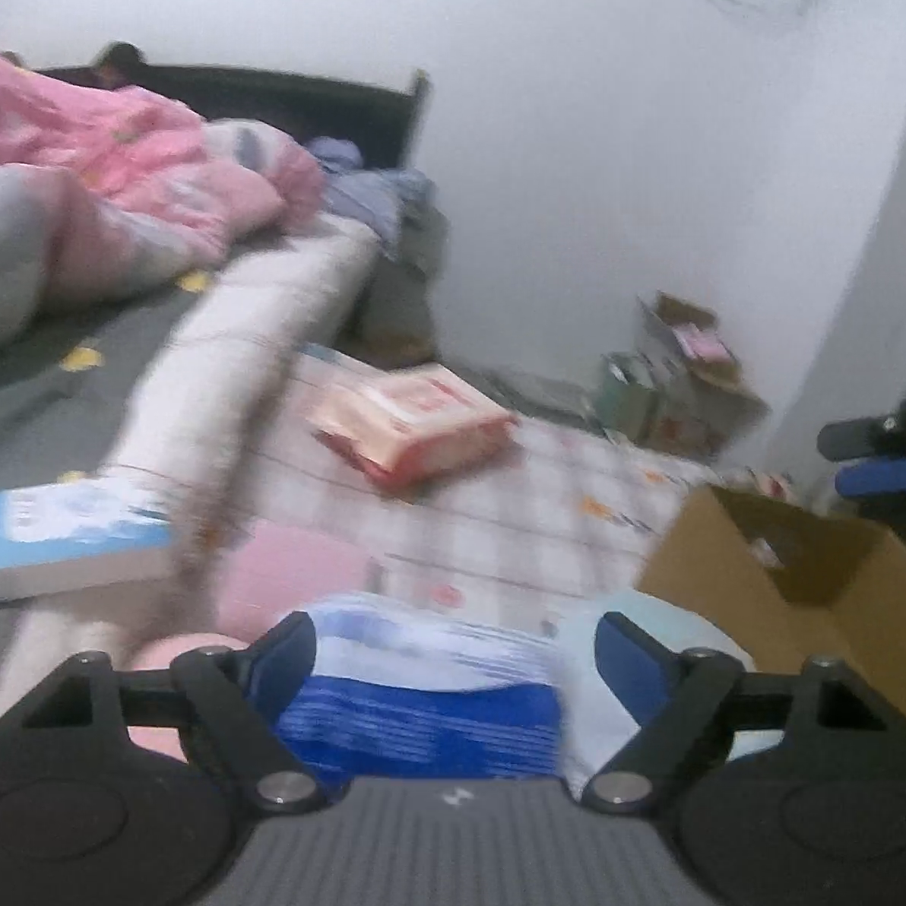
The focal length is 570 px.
the brown cardboard box vs the blue-and-white book farther: The brown cardboard box
object length the pink-and-red wipes pack seen at <420, 420>: 18.6 centimetres
nearest to cam (the pink quilt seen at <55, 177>|the blue-and-white soft pack seen at <428, 694>): The blue-and-white soft pack
the pink-and-red wipes pack seen at <420, 420> distance from the pink quilt: 44.3 centimetres
